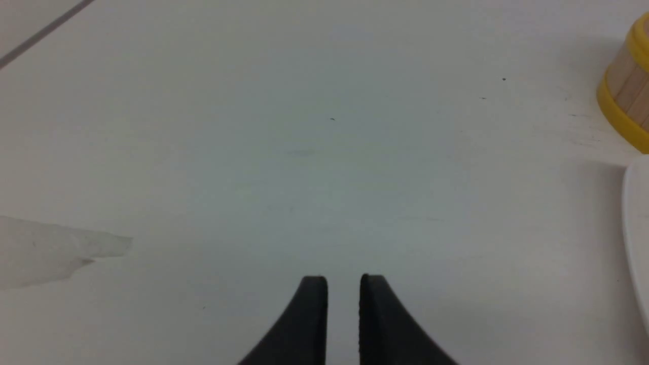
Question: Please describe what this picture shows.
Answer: The picture shows a mostly empty pale surface with a light-coloured scrap at the left, part of a yellow and brown rounded object and part of a white curved object at the right, and two dark gripper fingers at the bottom.

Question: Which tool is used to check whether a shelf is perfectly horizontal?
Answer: A spirit level

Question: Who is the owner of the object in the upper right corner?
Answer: The photo does not allow me to tell who owns it.

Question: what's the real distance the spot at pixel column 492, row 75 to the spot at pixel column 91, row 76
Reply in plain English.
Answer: Just about 0.362 m.

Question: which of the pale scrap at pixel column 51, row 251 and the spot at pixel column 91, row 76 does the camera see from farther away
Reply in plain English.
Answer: I think the spot at pixel column 91, row 76.

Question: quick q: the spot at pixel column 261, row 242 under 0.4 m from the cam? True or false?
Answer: True.

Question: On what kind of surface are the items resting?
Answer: They are resting on a smooth, pale grey surface with a few small dark specks.

